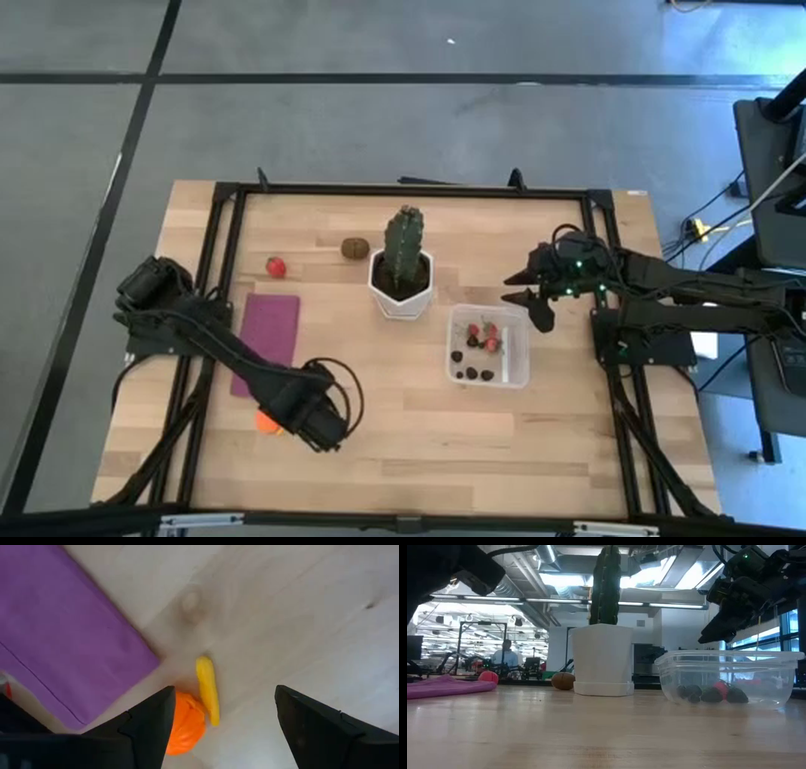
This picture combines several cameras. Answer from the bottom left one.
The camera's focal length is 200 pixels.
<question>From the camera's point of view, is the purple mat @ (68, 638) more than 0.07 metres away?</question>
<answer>Yep.</answer>
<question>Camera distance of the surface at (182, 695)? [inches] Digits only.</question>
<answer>6.8</answer>
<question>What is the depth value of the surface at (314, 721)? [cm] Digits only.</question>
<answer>7.1</answer>
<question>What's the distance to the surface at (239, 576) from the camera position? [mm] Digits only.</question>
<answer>139</answer>
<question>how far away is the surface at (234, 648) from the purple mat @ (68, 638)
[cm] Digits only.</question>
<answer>13.2</answer>
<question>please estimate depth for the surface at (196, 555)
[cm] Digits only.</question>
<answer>13.7</answer>
